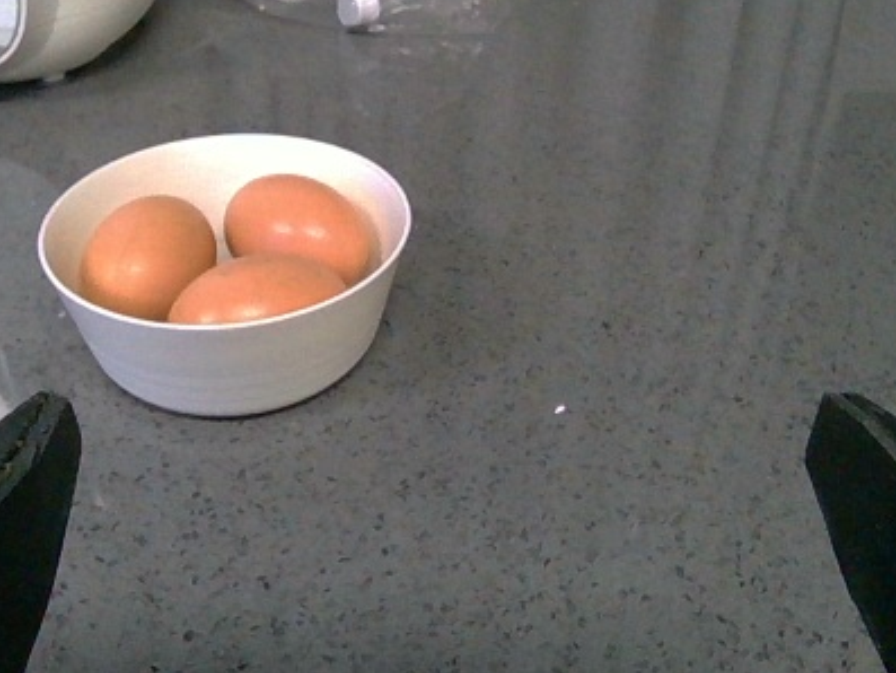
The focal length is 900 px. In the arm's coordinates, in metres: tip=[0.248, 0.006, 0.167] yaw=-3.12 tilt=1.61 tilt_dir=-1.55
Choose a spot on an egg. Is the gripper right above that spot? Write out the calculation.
Egg: pixel (278, 215)
Spot straight below the gripper: below the picture
Error right in the picture ≈ -0.036 m
Error up in the picture ≈ 0.187 m
Picture right, in the arm's axes = (cos(yaw), sin(yaw)) = (cos(-3.12), sin(-3.12)) = (-1.000, -0.022)
Picture up, in the arm's axes = (-sin(yaw), cos(yaw)) = (0.022, -1.000)
Move = error right · picture right + error up · picture up = -0.036 · (-1.000, -0.022) + 0.187 · (0.022, -1.000) = (0.040, -0.186) m
Target = tip + move = (0.248, 0.006) + (0.040, -0.186) = (0.288, -0.180) m
Distance to move = √(0.040² + (-0.186)²) = 0.190 m
Lined up (within 0.02 m)? 0.190 ≥ 0.02, so no
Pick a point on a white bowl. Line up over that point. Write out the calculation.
White bowl: pixel (244, 369)
Spot straight below the gripper: below the picture
Error right in the picture ≈ -0.042 m
Error up in the picture ≈ 0.125 m
Picture right, in the arm's axes = (cos(yaw), sin(yaw)) = (cos(-3.12), sin(-3.12)) = (-1.000, -0.022)
Picture up, in the arm's axes = (-sin(yaw), cos(yaw)) = (0.022, -1.000)
Move = error right · picture right + error up · picture up = -0.042 · (-1.000, -0.022) + 0.125 · (0.022, -1.000) = (0.045, -0.124) m
Target = tip + move = (0.248, 0.006) + (0.045, -0.124) = (0.293, -0.118) m
Distance to move = √(0.045² + (-0.124)²) = 0.132 m
Lined up already (within 0.02 m)? 0.132 ≥ 0.02, so no
